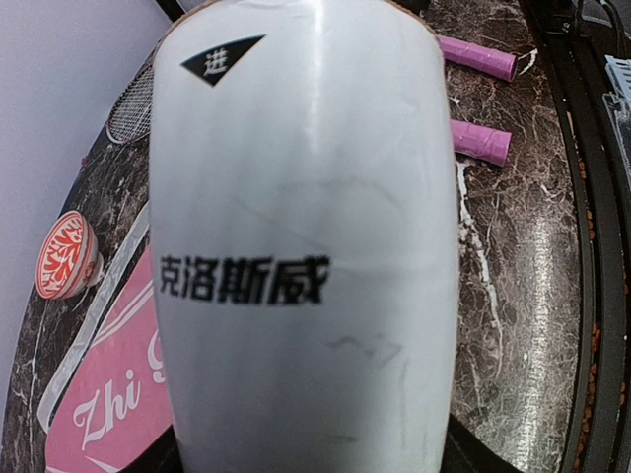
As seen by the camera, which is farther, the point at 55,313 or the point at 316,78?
the point at 55,313

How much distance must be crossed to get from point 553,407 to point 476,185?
179 mm

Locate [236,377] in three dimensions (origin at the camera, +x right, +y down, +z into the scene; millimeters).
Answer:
(-13, 26, 57)

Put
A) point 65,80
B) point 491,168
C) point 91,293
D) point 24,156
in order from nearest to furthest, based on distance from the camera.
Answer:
1. point 491,168
2. point 91,293
3. point 24,156
4. point 65,80

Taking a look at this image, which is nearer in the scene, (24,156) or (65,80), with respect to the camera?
(24,156)

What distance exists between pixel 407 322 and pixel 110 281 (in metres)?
0.380

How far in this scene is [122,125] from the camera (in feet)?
1.656

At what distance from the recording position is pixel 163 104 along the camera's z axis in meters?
0.065

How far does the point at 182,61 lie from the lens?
6.1cm

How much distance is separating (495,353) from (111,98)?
76.1 centimetres

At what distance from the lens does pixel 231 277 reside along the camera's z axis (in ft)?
0.187

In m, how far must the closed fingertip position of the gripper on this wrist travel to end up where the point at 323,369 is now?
0.049

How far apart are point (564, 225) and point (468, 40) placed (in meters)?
0.242

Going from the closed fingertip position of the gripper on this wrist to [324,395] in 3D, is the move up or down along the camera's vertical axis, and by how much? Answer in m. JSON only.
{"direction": "up", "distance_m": 0.026}

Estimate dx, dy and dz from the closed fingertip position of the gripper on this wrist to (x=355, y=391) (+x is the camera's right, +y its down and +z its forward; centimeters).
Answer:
(0.6, -2.7, -3.7)

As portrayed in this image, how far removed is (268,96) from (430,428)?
73 mm

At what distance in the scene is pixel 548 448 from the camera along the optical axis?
15.4 cm

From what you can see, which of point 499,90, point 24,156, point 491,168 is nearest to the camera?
point 491,168

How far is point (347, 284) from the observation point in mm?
55

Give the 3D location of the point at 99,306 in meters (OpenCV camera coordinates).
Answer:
(-0.244, 0.081, 0.340)

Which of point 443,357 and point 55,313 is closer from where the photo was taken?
point 443,357

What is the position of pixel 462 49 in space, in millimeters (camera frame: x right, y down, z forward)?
(158, -191, 282)

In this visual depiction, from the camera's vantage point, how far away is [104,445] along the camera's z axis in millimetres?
264

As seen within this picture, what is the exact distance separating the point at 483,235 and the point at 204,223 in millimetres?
230

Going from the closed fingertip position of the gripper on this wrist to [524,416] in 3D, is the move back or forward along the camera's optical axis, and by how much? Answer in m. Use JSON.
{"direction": "forward", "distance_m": 0.078}

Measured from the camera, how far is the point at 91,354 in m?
0.299

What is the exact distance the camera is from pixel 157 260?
0.067m
